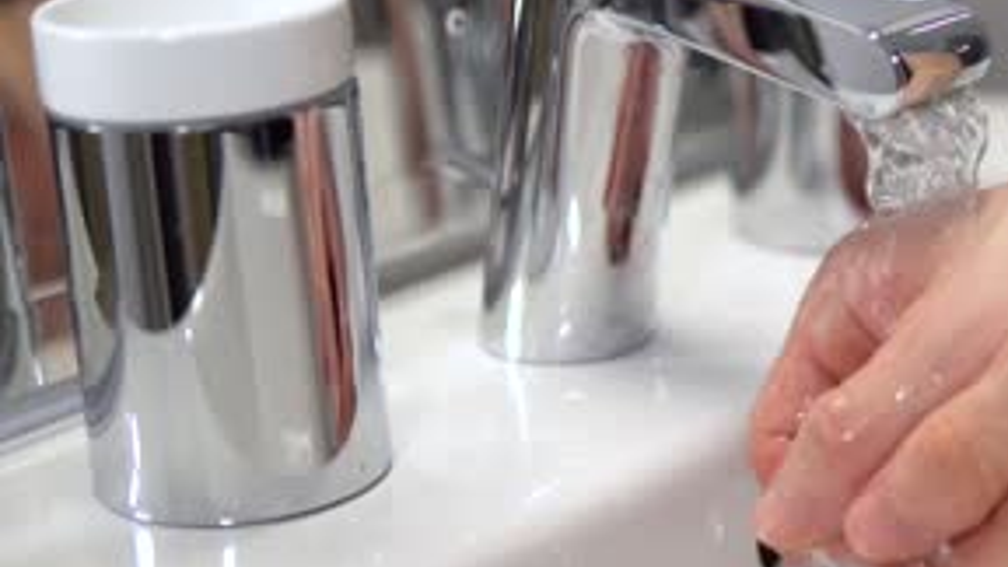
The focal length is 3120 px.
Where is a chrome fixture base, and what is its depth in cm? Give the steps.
Pixel: (225, 316)
Edges: (208, 127), (246, 523)
Apparent span = sqrt((246 - 208)**2 + (523 - 127)**2) = 398 px
Physical span ~ 9.5 cm
Distance from the camera = focal length * physical span / apparent span = 3120 * 9.5 / 398 = 74.5 cm
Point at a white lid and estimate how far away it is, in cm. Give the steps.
Pixel: (194, 47)
Edges: (36, 64), (351, 33)
Apparent span = sqrt((351 - 36)**2 + (64 - 33)**2) = 317 px
Physical span ~ 7.3 cm
Distance from the camera = focal length * physical span / apparent span = 3120 * 7.3 / 317 = 71.8 cm
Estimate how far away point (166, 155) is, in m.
0.721
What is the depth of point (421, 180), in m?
0.946
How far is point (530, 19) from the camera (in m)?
0.810
